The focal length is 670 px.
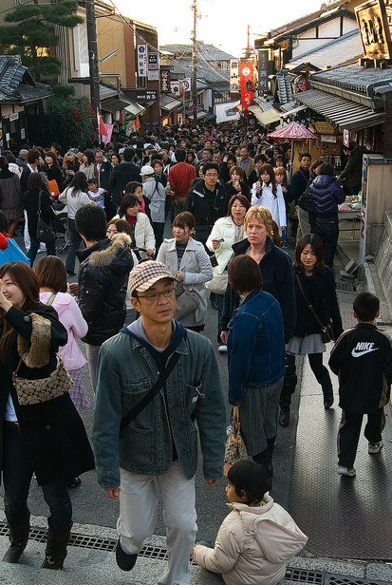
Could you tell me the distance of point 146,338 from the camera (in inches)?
122

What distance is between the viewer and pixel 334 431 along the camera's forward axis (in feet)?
19.1

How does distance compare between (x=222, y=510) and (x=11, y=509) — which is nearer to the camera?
(x=11, y=509)

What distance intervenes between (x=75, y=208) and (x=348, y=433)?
6487 millimetres

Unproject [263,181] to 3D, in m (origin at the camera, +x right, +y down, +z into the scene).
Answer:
(1.07, -1.76, 10.66)

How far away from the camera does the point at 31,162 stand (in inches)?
492

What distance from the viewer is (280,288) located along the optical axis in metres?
5.12

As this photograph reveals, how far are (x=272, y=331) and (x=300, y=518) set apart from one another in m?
1.31

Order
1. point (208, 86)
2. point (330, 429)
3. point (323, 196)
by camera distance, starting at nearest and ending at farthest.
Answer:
point (330, 429) → point (323, 196) → point (208, 86)

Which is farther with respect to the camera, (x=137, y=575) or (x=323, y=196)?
(x=323, y=196)

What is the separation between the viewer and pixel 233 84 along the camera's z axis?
179 ft

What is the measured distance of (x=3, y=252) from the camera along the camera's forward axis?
5.80 metres

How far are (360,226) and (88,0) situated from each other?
37.9 ft

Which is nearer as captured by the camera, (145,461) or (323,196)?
(145,461)

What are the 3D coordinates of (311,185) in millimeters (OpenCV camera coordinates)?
(1779, -1642, 10332)

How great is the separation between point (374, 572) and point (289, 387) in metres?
2.05

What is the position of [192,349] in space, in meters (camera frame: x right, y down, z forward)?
(-0.02, 0.27, 3.14)

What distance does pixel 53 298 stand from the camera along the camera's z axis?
15.5 ft

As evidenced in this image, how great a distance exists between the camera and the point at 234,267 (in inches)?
171

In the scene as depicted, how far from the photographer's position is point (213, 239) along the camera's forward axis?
24.0 ft

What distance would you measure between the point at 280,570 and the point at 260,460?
1.04m

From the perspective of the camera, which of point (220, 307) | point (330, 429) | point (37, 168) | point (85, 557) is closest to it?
point (85, 557)

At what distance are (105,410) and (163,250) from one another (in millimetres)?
3727
